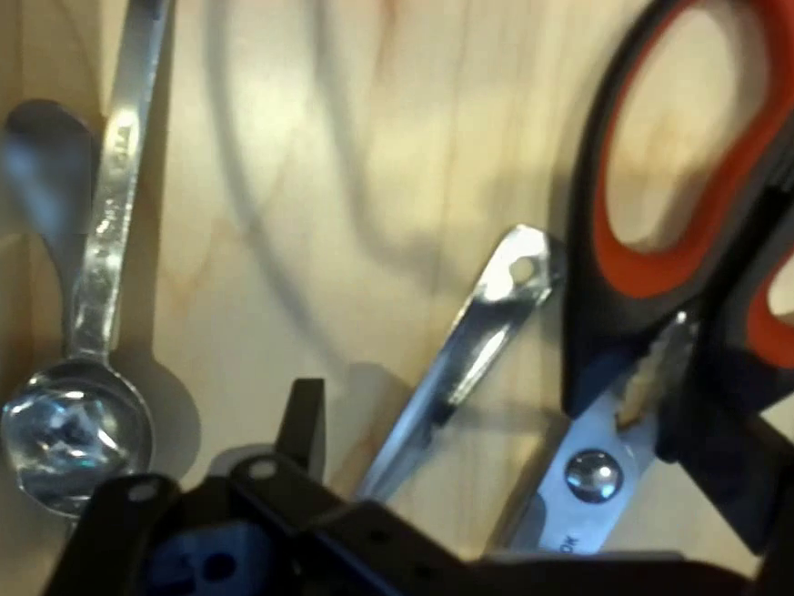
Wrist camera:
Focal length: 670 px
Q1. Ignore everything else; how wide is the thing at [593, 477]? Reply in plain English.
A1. The thing at [593, 477] is roughly 0.015 m across.

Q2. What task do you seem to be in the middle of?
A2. I seem to be reaching down to pick up a utensil from a wooden surface.

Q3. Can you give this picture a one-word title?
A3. Utensils

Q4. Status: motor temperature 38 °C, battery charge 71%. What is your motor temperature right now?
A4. 38 °C

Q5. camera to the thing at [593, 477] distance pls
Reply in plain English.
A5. The camera sees the thing at [593, 477] at a depth of 0.185 m.

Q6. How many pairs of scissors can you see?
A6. I can see one pair of scissors.

